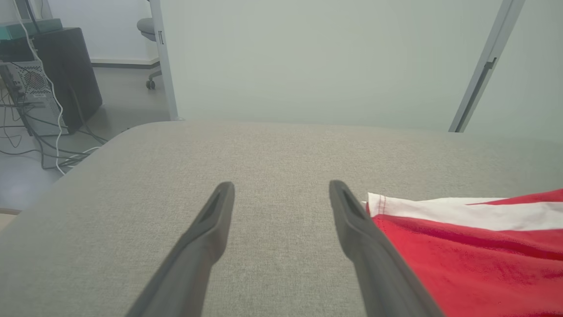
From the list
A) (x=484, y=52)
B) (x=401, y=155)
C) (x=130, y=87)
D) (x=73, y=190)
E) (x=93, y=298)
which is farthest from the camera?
(x=130, y=87)

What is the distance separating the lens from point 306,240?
24.0 cm

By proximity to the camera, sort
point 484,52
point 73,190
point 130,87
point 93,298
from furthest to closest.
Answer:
point 130,87, point 484,52, point 73,190, point 93,298

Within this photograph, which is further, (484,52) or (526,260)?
(484,52)

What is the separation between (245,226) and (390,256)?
203mm

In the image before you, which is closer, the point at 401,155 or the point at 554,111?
the point at 401,155

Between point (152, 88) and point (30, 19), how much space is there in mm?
1309

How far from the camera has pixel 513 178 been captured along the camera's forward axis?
0.35 meters

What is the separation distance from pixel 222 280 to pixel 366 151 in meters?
0.31

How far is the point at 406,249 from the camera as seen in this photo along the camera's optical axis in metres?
0.23

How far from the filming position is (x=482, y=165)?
0.38 meters

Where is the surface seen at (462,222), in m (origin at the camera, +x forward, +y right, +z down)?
(0.249, 0.200, 0.071)

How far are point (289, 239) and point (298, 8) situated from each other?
2.194 ft

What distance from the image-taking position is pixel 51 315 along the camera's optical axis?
0.566ft

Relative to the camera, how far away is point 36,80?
0.96m

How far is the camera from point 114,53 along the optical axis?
8.540 feet

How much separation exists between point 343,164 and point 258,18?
1.802 ft

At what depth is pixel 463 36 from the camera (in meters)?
0.71

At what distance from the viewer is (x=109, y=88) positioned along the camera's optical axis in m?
2.10

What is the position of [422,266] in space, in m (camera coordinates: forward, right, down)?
(0.214, 0.134, 0.102)

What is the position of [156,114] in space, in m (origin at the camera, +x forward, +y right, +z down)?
(1.710, -0.879, -0.311)

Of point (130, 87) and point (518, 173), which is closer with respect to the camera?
point (518, 173)

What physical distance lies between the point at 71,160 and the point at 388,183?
132.8 centimetres
